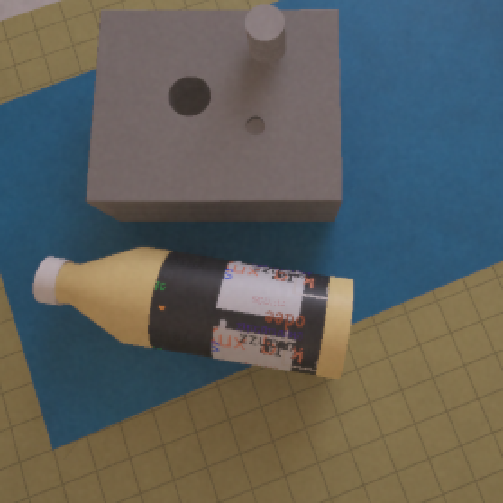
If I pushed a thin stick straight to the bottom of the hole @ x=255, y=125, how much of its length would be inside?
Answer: 0.4 centimeters.
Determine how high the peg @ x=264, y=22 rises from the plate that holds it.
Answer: 2.9 centimeters.
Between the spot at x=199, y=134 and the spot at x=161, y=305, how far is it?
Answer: 10.7 centimeters.
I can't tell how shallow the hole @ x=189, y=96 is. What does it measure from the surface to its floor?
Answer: 2.2 centimeters.
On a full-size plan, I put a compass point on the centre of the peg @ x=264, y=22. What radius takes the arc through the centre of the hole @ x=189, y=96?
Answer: 5.9 centimeters.
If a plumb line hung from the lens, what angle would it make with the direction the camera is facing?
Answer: 9°.
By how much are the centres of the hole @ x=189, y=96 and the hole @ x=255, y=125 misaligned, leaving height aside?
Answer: 4.6 centimeters.
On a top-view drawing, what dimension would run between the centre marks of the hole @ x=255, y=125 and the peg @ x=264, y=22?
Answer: 5.4 centimeters.
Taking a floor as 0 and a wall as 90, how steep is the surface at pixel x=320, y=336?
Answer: 13°.
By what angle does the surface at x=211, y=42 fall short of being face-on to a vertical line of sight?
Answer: 0°.
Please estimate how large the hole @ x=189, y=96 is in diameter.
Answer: 2.7 centimeters.
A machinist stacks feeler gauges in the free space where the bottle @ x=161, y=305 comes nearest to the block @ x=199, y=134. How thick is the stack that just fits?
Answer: 2.3 centimeters.
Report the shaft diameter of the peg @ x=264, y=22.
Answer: 2.4 centimeters.
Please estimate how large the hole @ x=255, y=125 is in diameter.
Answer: 1.2 centimeters.
